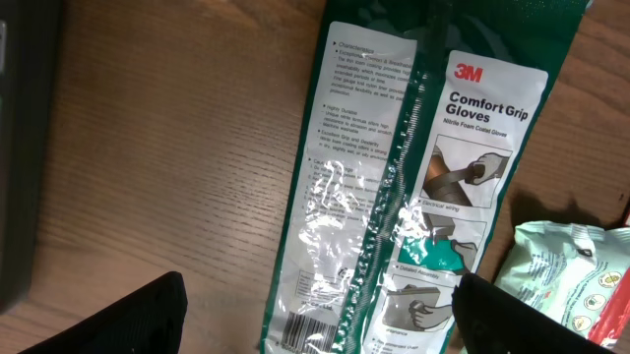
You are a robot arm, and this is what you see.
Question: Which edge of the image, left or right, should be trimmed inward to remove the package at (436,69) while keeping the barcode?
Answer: right

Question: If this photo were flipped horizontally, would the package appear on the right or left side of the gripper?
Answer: left

